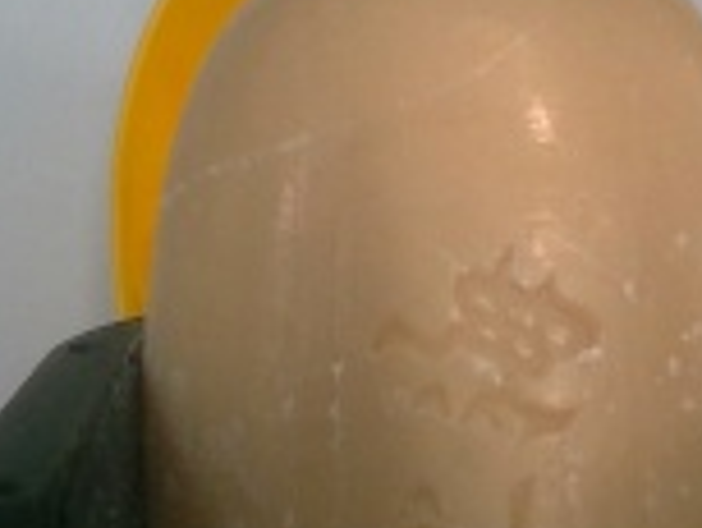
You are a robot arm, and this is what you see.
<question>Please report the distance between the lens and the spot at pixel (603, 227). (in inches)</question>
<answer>2.7 in</answer>
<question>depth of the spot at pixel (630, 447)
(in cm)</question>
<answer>6.8 cm</answer>
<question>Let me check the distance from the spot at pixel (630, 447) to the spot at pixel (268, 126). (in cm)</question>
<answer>3.4 cm</answer>
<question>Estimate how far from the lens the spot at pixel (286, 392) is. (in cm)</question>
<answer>6.9 cm</answer>
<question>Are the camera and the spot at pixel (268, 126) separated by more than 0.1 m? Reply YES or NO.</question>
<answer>NO</answer>
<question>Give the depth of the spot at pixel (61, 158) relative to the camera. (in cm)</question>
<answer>19.6 cm</answer>
